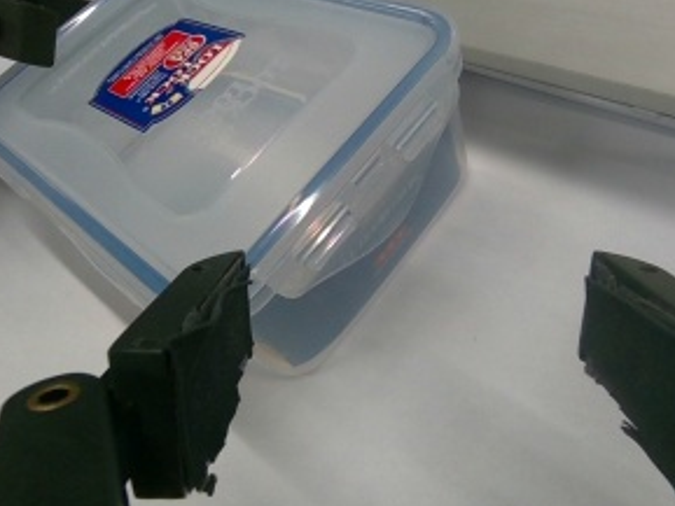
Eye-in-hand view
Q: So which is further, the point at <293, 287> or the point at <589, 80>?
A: The point at <589, 80>
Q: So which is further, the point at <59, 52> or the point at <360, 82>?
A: The point at <59, 52>
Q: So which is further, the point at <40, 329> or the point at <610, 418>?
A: The point at <40, 329>
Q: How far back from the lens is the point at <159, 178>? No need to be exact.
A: 161 mm
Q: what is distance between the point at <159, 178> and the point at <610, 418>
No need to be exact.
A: 154 mm
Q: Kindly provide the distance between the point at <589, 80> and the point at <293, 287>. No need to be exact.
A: 147 mm
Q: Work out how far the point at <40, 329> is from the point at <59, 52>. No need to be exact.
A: 124 mm
